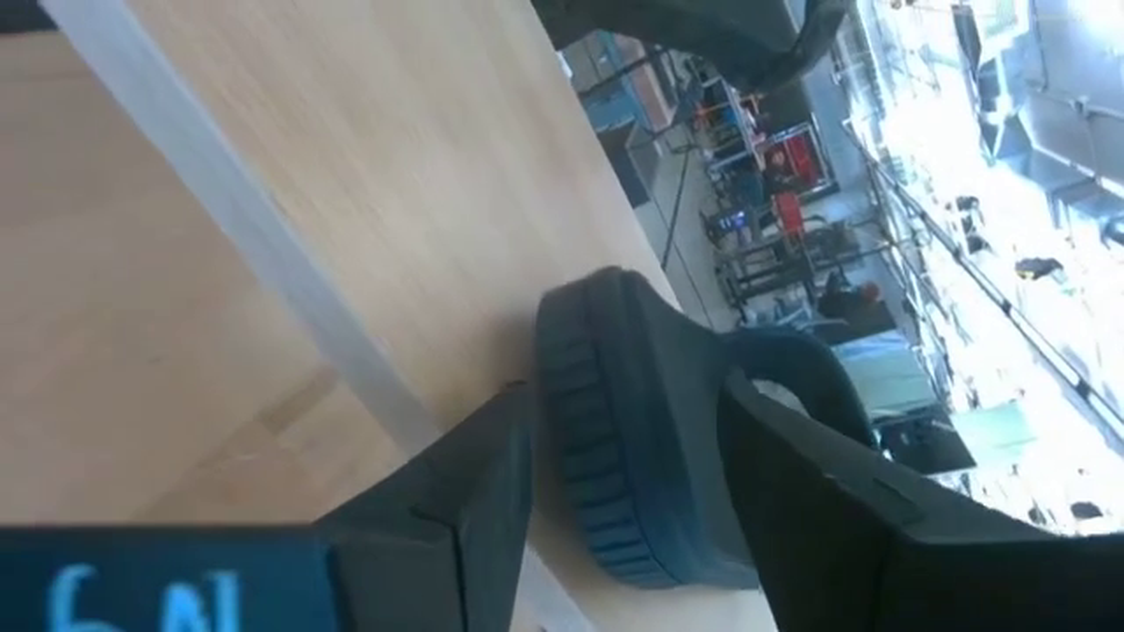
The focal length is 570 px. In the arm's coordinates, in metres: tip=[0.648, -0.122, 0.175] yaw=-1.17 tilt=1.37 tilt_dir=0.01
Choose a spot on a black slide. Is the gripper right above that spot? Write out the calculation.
Black slide: pixel (659, 439)
Where the gripper would land: (87, 565)
Error right in the picture ≈ 0.019 m
Error up in the picture ≈ 0.003 m
Picture right, in the arm's axes = (cos(yaw), sin(yaw)) = (cos(-1.17), sin(-1.17)) = (0.390, -0.921)
Picture up, in the arm's axes = (-sin(yaw), cos(yaw)) = (0.921, 0.390)
Move = error right × picture right + error up × picture up = 0.019 × (0.390, -0.921) + 0.003 × (0.921, 0.390) = (0.010, -0.016) m
Goal = tip + move = (0.648, -0.122) + (0.010, -0.016) = (0.658, -0.138) m
Length of the move = √(0.010² + (-0.016)²) = 0.019 m
Lined up (within 0.02 m)? 0.019 < 0.02, so yes
